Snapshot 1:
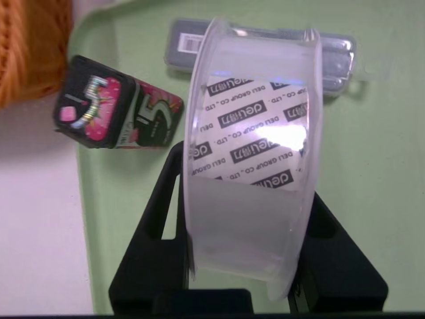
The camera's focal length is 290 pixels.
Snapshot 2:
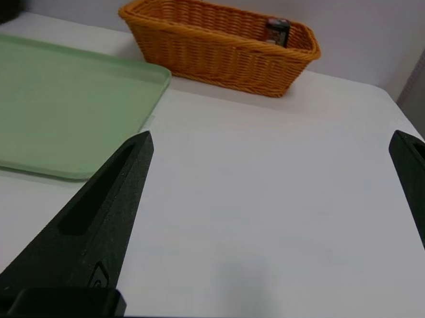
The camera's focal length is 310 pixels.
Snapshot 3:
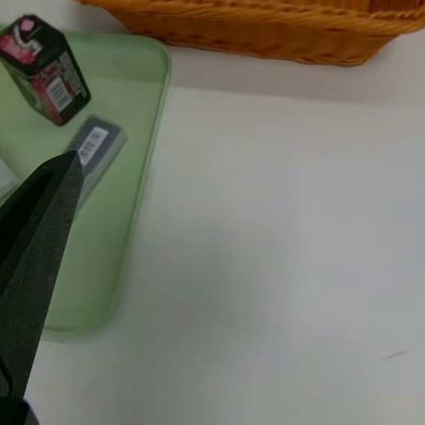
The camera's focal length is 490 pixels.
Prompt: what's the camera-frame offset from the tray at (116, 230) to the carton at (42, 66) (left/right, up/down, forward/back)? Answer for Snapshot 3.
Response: Left by 0.048 m, up by 0.120 m, back by 0.023 m.

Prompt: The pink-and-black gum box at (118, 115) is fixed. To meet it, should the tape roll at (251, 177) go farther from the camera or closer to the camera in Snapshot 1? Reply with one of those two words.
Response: Farther.

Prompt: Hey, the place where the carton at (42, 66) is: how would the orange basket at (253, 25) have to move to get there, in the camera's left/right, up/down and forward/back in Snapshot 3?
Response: Left by 0.155 m, down by 0.043 m, back by 0.042 m.

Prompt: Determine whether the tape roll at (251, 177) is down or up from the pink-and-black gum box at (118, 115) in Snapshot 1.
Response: Down.

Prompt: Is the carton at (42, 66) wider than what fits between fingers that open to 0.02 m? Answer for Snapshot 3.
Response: Yep.

